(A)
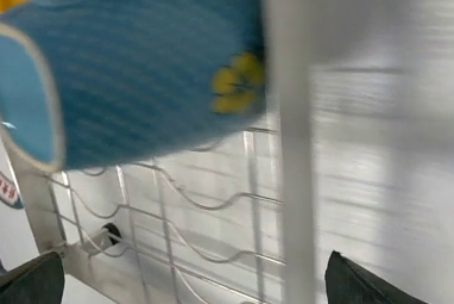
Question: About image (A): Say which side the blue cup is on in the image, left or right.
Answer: Left.

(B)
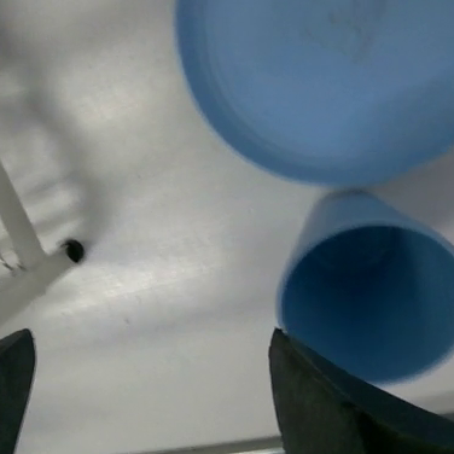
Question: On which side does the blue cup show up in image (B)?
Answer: Right.

